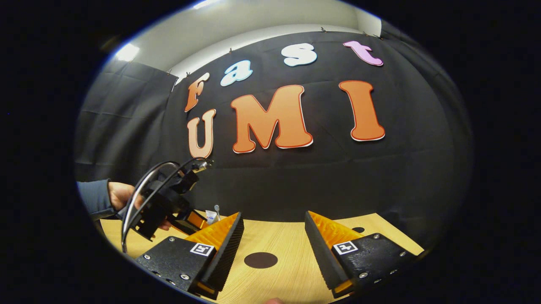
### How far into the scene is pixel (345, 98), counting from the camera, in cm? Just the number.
40.2

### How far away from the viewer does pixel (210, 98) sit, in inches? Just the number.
24.6

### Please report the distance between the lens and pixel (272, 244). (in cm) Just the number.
34.7

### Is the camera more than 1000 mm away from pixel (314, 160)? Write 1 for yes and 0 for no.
0

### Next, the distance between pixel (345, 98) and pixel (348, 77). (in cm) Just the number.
12.2

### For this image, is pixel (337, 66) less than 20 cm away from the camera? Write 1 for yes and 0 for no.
0

